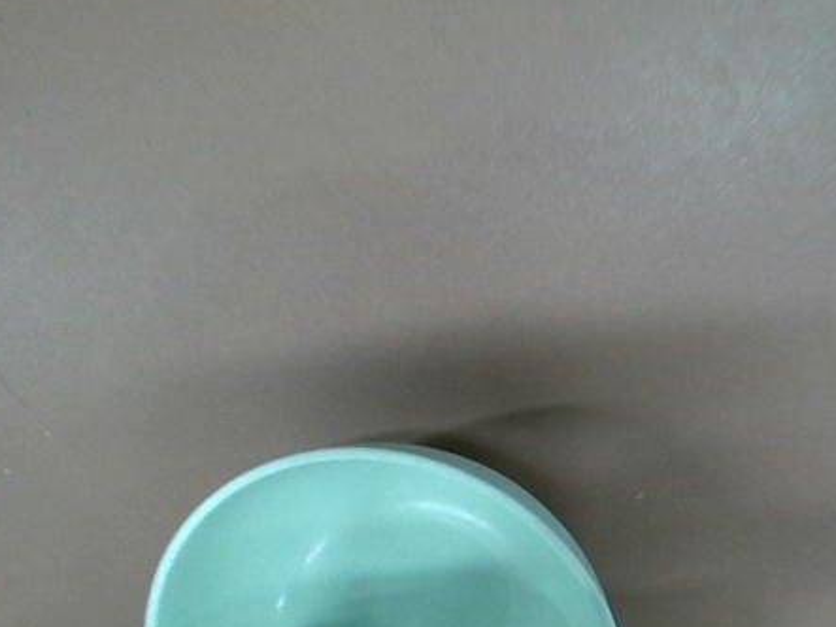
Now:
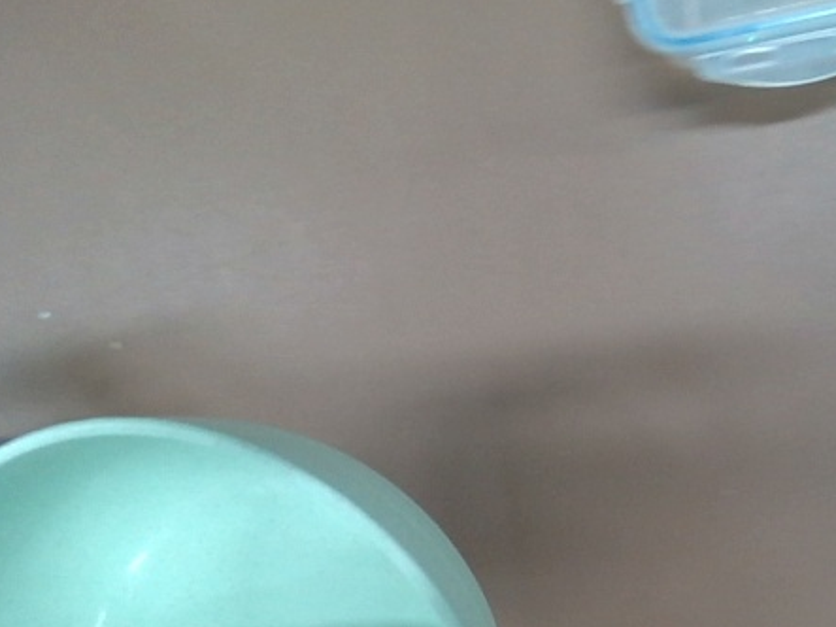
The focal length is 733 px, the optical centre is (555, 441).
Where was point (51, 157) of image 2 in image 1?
out of view
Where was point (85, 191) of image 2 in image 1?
out of view
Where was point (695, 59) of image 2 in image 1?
out of view
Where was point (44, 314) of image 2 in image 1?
out of view
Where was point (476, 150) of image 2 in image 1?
out of view
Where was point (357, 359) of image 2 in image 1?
out of view
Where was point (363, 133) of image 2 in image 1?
out of view
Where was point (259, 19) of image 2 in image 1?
out of view
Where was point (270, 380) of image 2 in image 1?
out of view
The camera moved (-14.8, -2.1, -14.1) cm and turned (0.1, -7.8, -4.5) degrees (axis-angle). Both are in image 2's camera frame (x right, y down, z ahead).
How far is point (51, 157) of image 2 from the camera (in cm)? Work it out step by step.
Match in image 1: out of view, so can't triangulate
Estimated depth ≈ 45.2 cm
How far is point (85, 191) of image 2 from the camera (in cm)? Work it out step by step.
Match in image 1: out of view, so can't triangulate
Estimated depth ≈ 45.2 cm
